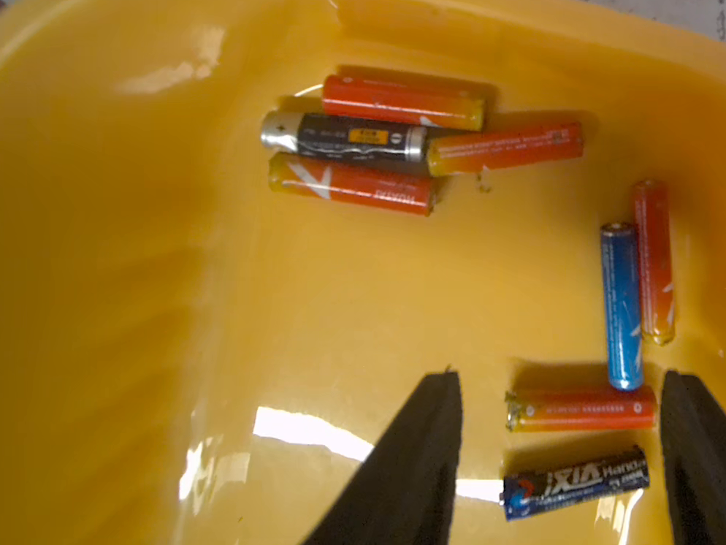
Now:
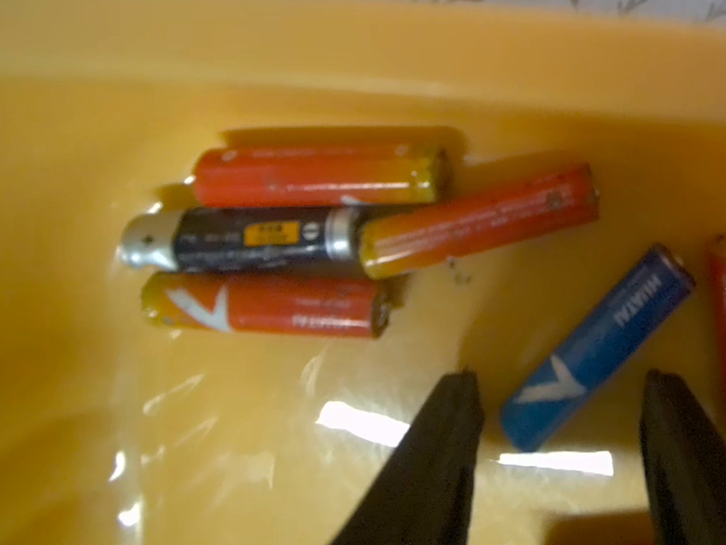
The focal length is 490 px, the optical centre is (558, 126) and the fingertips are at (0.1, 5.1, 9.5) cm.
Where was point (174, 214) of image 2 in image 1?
[298, 114]
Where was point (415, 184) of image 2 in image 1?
[470, 116]
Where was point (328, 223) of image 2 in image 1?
[408, 135]
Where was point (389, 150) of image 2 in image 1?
[455, 92]
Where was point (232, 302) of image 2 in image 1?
[334, 177]
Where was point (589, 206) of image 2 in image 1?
[577, 145]
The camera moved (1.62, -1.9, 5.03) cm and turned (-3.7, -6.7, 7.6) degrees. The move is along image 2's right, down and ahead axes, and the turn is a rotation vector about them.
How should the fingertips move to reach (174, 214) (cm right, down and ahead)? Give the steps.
Match in image 1: (298, 114)
Lens distortion: small
Corrected for the turn = (298, 114) rotated by (3.7, 6.7, -7.6) degrees = (366, 113)
Shift in x = 366 - 174 = 192 px
Pixels from centre = 366 - 558 = -192 px
Depth = (focal length × move right - pixels from centre × move ahead) / shift = (490 × 1.62 - (-192) × 5.03) / 192 = (793.8 - (-965.76)) / 192 = 1759.56 / 192 = 9.2 cm
Right of the camera = (x - centre x) × depth / focal length = (174 - 558) × 9.2 / 490 = -7.2 cm
Down from the camera = (y - centre y) × depth / focal length = (214 - 126) × 9.2 / 490 = 1.7 cm
From the fingertips = (right, down, depth) - fingertips = (-7.2, 1.7, 9.2) - (0.1, 5.1, 9.5) = (-7.3, -3.4, -0.3) cm
If I closed now, would that point be between the fingertips? no
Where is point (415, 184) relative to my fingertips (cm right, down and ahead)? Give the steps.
Match in image 1: (470, 116)
Lens distortion: small
Corrected for the turn = (470, 116) rotated by (3.7, 6.7, -7.6) degrees = (525, 93)
Shift in x = 525 - 415 = 110 px
Pixels from centre = 525 - 558 = -33 px
Depth = (focal length × move right - pixels from centre × move ahead) / shift = (490 × 1.62 - (-33) × 5.03) / 110 = (793.8 - (-165.99)) / 110 = 959.79 / 110 = 8.7 cm
Right of the camera = (x - centre x) × depth / focal length = (415 - 558) × 8.7 / 490 = -2.5 cm
Down from the camera = (y - centre y) × depth / focal length = (184 - 126) × 8.7 / 490 = 1.0 cm
From the fingertips = (right, down, depth) - fingertips = (-2.5, 1.0, 8.7) - (0.1, 5.1, 9.5) = (-2.6, -4.1, -0.8) cm
If I closed now, would that point be between the fingertips? no
